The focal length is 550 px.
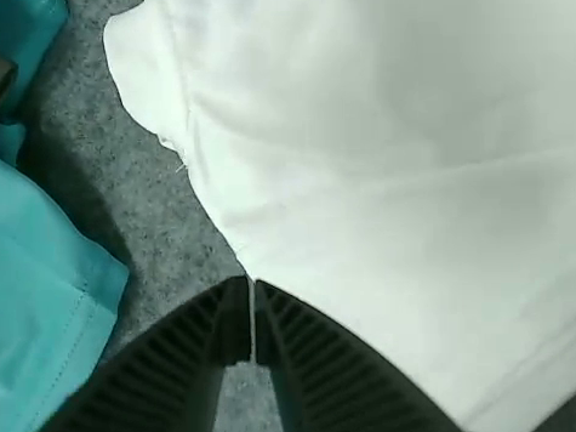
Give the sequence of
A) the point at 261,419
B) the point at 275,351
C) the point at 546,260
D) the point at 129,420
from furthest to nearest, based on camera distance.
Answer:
the point at 261,419, the point at 546,260, the point at 275,351, the point at 129,420

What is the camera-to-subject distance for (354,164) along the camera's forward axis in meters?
0.210

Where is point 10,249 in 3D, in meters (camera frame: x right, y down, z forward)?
(-0.109, 0.013, 0.214)

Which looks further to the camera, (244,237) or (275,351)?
(244,237)

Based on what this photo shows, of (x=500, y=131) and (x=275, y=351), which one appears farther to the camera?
(x=500, y=131)

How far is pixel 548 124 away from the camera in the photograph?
0.639 feet

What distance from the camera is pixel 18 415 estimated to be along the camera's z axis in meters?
0.209

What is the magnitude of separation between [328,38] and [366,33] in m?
0.015

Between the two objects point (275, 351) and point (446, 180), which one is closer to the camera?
point (275, 351)

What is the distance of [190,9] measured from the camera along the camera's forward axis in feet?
0.642

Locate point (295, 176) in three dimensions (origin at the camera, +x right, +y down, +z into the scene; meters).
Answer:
(0.003, -0.015, 0.211)

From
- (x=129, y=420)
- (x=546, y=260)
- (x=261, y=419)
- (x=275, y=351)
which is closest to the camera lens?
(x=129, y=420)

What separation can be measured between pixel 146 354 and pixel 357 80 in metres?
0.142

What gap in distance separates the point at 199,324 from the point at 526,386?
138 millimetres

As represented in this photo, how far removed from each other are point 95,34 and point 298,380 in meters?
0.197

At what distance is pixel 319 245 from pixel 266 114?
2.15 inches

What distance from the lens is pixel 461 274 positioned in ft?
0.664

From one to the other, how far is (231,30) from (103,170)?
0.087m

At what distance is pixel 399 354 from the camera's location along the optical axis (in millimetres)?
208

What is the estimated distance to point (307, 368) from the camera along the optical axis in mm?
102

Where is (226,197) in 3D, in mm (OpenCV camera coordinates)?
(-24, -7, 210)

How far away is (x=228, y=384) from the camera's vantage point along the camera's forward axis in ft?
0.736

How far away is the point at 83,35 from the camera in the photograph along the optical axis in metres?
0.240
